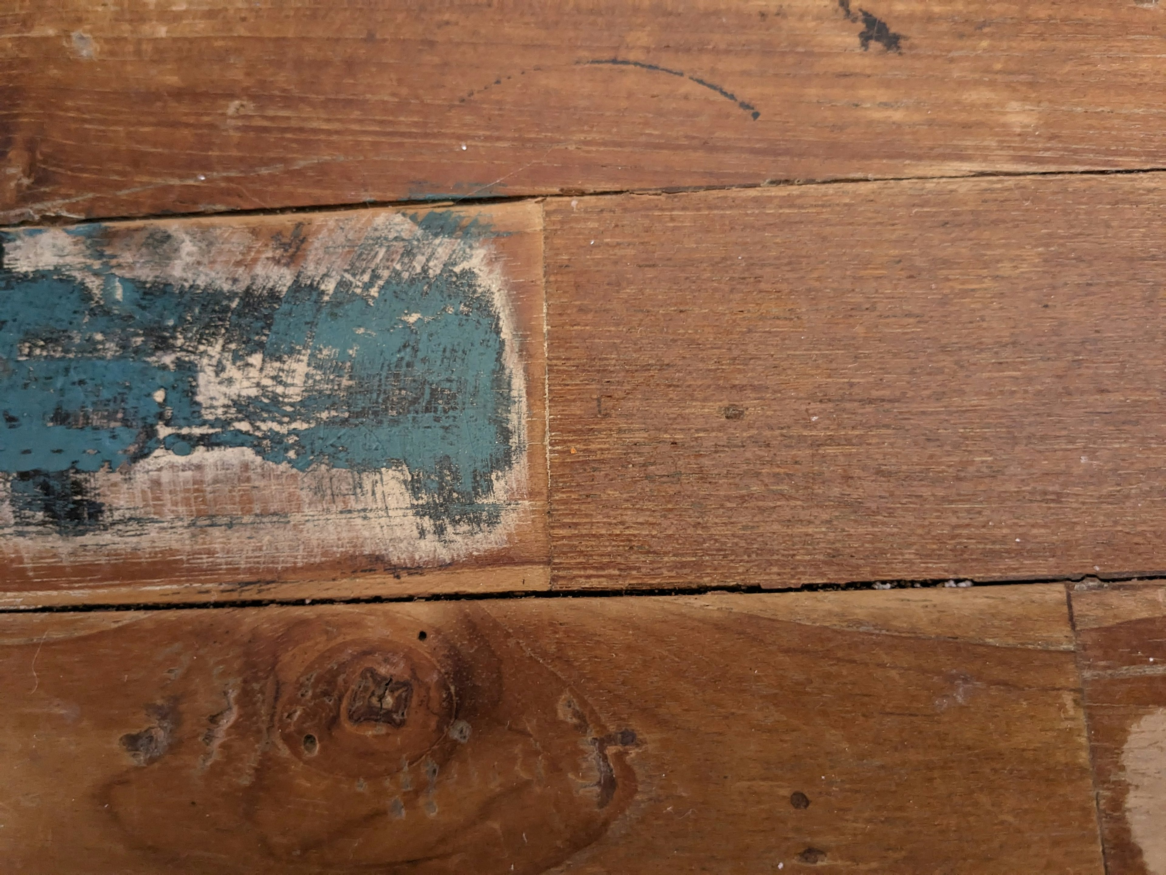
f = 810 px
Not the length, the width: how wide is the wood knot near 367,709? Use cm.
4.0 centimetres

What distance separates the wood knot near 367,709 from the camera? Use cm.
18.0 centimetres

